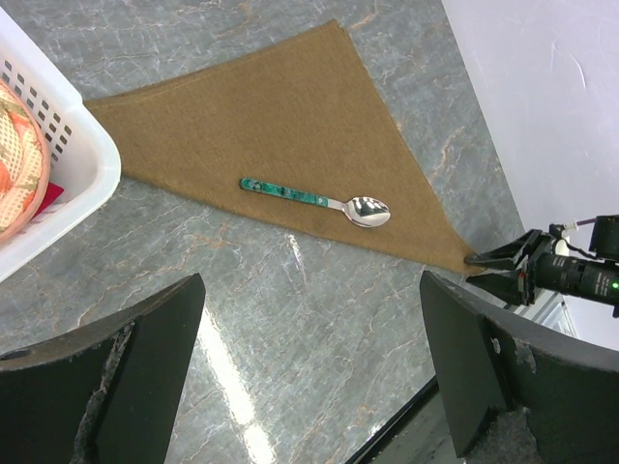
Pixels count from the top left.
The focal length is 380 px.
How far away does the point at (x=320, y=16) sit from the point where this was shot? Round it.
approximately 22 in
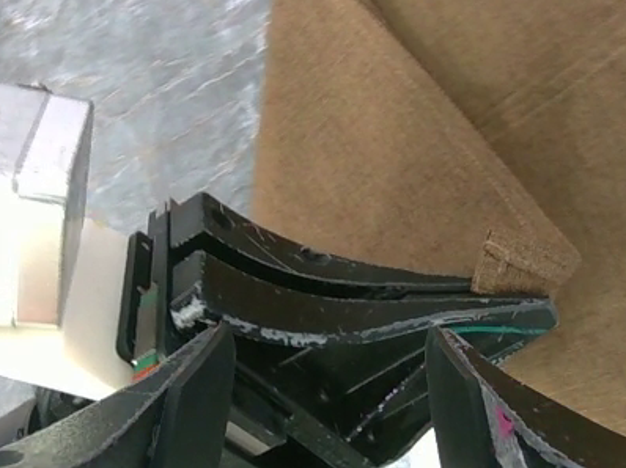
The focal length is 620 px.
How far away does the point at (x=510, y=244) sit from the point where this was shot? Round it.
approximately 8 in
